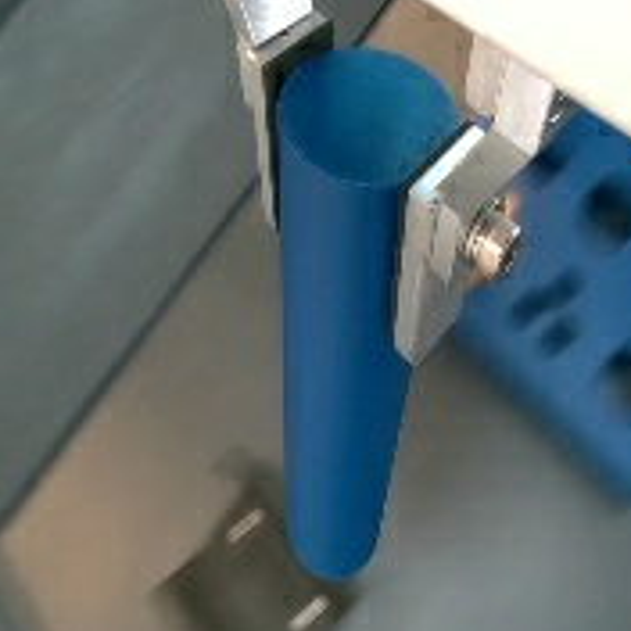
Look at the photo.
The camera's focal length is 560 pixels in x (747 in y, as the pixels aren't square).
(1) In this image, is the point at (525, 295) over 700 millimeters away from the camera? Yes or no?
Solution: No.
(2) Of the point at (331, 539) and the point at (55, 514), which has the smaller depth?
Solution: The point at (331, 539).
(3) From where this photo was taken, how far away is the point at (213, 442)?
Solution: Roughly 494 millimeters.
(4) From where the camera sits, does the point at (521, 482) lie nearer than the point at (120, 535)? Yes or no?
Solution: Yes.
